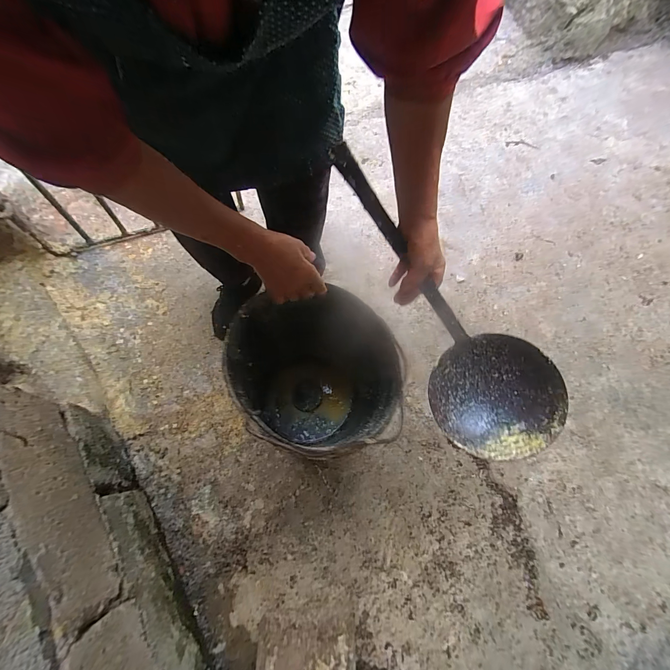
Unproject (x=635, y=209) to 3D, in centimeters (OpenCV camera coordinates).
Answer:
(97.0, -40.6, 101.8)

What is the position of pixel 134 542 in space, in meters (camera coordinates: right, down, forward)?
(-0.371, 0.385, 0.586)

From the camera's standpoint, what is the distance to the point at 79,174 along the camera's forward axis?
28.5 cm

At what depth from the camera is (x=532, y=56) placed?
3.638 feet

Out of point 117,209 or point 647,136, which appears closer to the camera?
point 117,209

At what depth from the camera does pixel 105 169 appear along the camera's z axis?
0.966ft

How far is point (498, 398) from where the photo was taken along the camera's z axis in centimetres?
53.8

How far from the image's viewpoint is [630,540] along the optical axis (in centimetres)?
74.5

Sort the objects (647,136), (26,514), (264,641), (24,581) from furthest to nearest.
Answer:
1. (647,136)
2. (264,641)
3. (26,514)
4. (24,581)

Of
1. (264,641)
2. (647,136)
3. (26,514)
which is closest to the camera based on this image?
(26,514)

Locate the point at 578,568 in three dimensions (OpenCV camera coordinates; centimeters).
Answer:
(55.0, 52.7, 71.2)

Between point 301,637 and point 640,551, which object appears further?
point 640,551

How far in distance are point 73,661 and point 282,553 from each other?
400 mm

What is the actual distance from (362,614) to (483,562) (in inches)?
11.78

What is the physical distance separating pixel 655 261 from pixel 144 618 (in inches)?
60.56

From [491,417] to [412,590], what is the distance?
46.7 cm

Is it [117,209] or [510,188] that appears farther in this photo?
[510,188]

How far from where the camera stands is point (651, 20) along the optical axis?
40.66 inches

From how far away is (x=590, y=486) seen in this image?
794 millimetres

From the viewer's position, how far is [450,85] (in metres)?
0.347

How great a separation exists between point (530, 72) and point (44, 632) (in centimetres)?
180.3

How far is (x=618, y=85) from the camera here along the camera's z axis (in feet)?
3.581

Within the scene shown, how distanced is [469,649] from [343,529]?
0.341m
